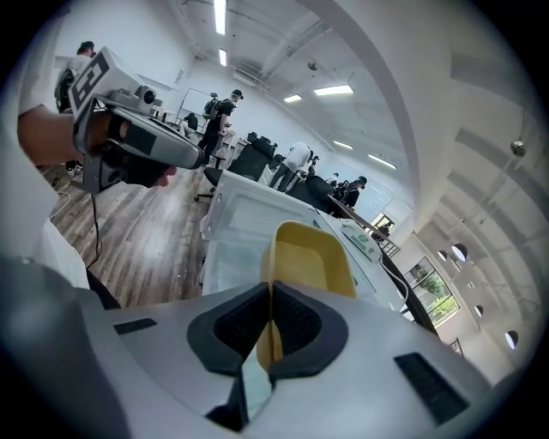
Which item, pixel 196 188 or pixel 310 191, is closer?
pixel 310 191

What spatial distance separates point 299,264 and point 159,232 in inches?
58.28

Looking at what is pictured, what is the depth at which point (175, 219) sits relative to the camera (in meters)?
1.289

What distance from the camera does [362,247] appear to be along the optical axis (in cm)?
38.7

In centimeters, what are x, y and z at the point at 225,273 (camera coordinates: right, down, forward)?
(-15.1, 17.7, 37.6)

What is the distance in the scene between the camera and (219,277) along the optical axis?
0.356m

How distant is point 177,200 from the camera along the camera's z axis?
1518 mm

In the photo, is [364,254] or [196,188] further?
[196,188]

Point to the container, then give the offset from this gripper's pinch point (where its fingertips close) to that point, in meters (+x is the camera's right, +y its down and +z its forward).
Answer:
(310,251), offset (0.059, -0.005, 0.065)

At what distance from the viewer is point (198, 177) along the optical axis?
220.0 centimetres

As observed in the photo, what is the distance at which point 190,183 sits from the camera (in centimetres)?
193.2

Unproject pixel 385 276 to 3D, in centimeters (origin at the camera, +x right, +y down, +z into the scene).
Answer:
(39.9, 21.2, 35.2)

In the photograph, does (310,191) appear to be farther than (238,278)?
Yes

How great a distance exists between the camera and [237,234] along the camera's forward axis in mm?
449

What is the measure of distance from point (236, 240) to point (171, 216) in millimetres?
1323

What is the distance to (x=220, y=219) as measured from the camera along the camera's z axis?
383mm

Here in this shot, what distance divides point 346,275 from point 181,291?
45.57 inches

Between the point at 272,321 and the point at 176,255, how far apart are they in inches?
50.95
